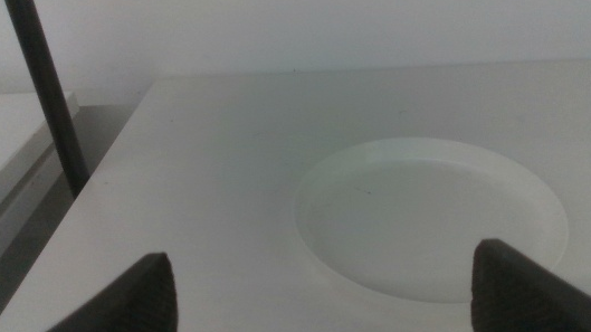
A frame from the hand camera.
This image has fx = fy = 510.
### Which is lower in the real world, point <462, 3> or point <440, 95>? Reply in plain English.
It's point <440, 95>.

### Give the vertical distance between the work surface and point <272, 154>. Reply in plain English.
Its height is 0.00 metres.

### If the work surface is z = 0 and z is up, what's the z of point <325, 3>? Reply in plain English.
Its height is 0.09 metres.

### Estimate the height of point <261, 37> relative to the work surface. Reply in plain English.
It's 0.05 metres up.

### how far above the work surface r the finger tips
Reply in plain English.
I'd estimate 0.15 metres.

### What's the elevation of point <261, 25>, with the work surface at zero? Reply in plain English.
It's 0.07 metres up.

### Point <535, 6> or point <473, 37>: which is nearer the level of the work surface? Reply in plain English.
Point <473, 37> is lower.

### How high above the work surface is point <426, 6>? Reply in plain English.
Its height is 0.08 metres.

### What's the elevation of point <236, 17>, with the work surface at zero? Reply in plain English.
Its height is 0.08 metres.

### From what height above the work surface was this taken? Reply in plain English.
It's 0.23 metres up.

